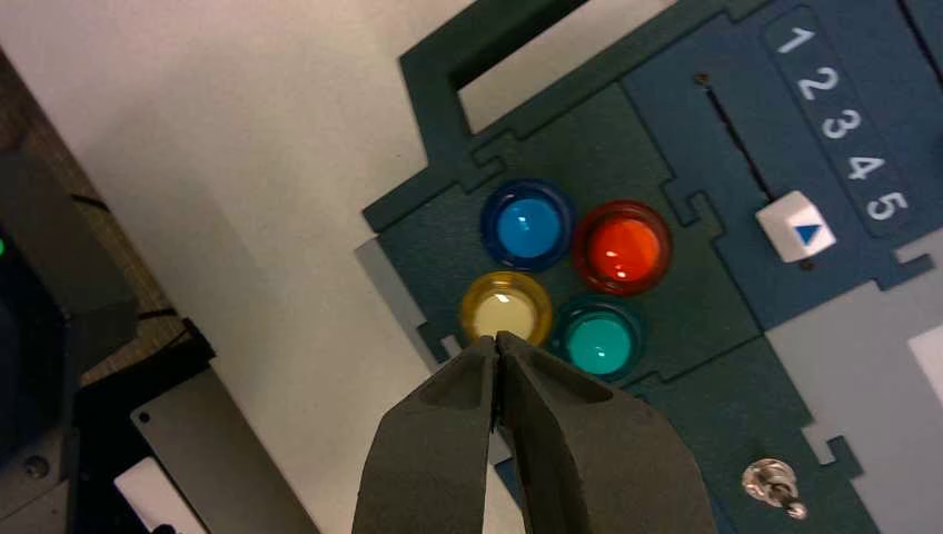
Q1. teleop here, will the blue button at (528, 219) fit between the pads at 5 centimeters open?
A1. yes

Q2. camera to the blue button at (528, 219) distance pls
(Unit: cm) Just the number.
A2. 15.9

